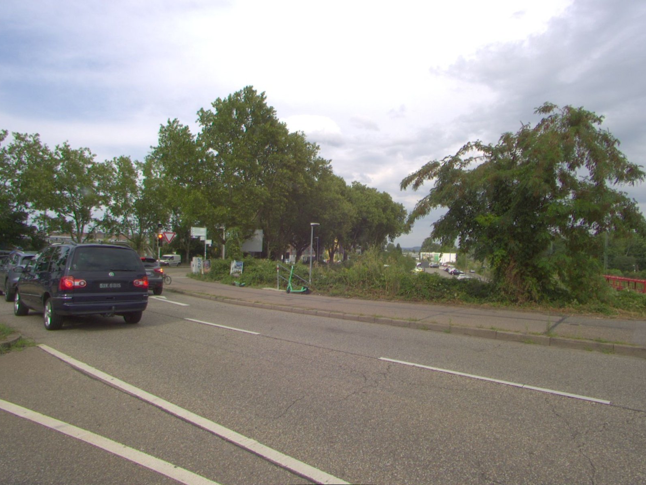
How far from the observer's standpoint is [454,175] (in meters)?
11.7

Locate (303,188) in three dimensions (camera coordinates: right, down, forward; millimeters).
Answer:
(-2358, -6144, 47307)

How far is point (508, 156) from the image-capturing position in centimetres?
1206

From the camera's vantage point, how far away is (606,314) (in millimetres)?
9830

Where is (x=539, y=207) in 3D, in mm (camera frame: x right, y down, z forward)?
(6486, -1017, 11758)

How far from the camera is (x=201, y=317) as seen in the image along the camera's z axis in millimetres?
10275

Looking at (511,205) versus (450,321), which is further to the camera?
(511,205)

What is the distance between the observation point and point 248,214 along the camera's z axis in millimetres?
45964

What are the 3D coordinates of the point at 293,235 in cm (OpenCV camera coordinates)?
(-487, -106, 6667)

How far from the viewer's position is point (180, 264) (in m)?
61.6

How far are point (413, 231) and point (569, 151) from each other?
16.5 feet

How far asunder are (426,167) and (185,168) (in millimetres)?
36187

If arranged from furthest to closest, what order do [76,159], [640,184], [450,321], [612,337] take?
1. [76,159]
2. [640,184]
3. [450,321]
4. [612,337]

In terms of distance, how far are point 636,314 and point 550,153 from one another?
4704mm

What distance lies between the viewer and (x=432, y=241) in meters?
13.6

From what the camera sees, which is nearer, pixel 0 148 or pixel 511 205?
pixel 511 205

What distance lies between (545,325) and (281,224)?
5026 cm

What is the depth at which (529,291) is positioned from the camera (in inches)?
459

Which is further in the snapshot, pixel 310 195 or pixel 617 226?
pixel 310 195

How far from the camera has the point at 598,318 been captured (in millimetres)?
9660

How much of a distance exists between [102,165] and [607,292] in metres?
61.6

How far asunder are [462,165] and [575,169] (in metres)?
3.15

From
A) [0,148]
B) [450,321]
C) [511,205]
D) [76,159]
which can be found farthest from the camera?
[76,159]
